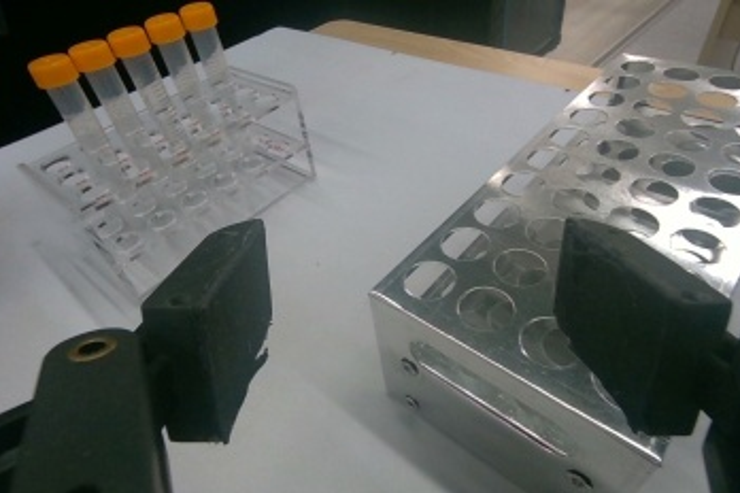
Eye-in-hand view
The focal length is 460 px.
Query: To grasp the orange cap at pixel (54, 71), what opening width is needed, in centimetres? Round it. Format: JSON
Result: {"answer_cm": 2}
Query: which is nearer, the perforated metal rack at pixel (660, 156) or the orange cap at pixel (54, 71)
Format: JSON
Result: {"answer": "perforated metal rack"}
